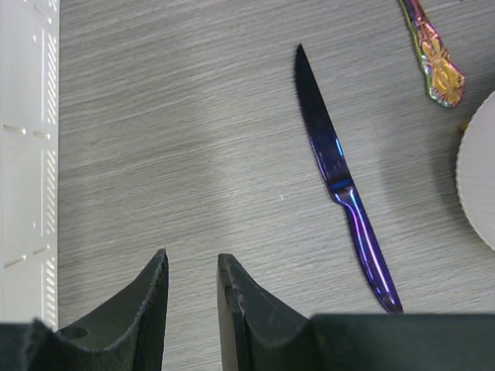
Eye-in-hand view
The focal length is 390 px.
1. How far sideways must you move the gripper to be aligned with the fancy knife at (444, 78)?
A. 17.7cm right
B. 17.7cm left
A.
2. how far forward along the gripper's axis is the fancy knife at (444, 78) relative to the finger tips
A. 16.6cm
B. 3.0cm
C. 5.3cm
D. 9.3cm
A.
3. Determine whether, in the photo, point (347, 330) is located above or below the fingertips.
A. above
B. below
B.
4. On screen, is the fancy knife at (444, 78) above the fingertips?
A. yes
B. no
A.
